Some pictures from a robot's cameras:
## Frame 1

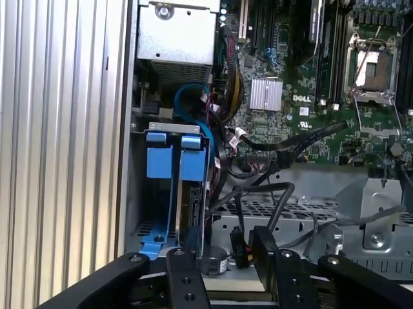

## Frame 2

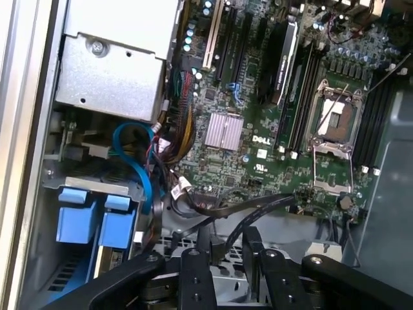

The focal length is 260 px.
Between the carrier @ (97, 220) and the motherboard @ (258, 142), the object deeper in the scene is the motherboard.
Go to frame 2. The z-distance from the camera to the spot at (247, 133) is 34.0 centimetres.
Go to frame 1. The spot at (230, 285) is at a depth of 21.9 centimetres.
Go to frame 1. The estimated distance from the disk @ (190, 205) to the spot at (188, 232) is 2.5 centimetres.
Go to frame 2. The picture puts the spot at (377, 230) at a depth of 37.0 centimetres.
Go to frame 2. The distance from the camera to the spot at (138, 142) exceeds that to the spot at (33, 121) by 10.2 centimetres.
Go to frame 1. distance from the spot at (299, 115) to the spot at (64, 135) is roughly 33.8 centimetres
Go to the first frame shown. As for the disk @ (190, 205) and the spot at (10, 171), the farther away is the spot at (10, 171).
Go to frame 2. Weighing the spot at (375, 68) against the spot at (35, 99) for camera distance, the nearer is the spot at (35, 99).
